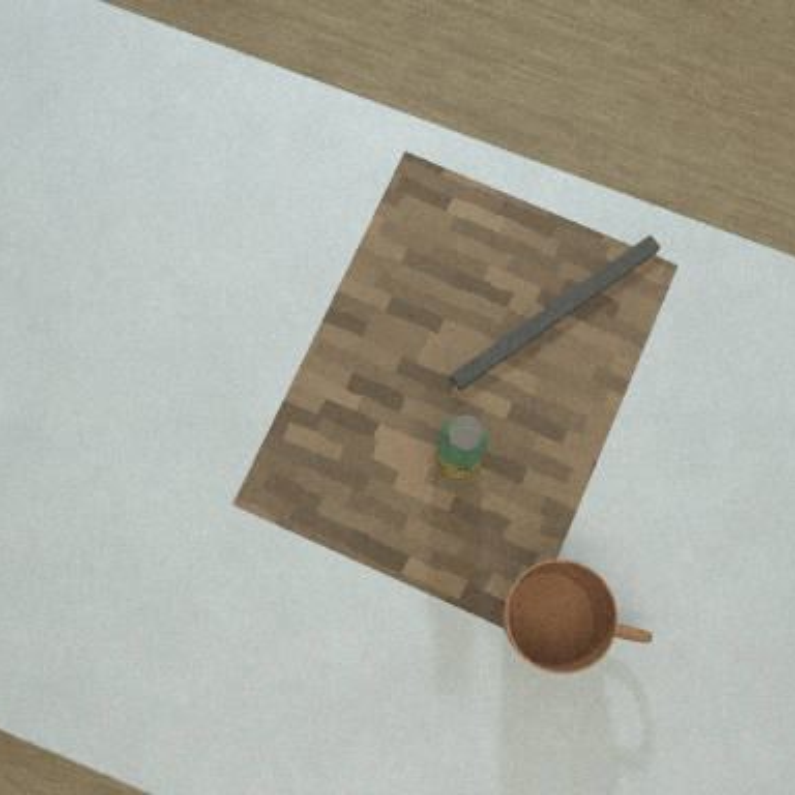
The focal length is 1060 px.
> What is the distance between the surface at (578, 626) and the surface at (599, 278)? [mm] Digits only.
346
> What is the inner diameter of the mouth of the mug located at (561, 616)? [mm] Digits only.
95
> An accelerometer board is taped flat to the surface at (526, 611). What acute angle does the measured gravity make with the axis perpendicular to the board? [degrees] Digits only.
0
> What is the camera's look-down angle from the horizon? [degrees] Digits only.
77
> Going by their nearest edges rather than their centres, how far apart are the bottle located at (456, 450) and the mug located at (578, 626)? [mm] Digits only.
105
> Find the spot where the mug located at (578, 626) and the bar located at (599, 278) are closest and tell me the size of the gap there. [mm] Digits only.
192
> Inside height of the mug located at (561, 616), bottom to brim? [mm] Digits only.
79
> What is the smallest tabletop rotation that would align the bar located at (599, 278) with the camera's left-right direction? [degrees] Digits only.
36
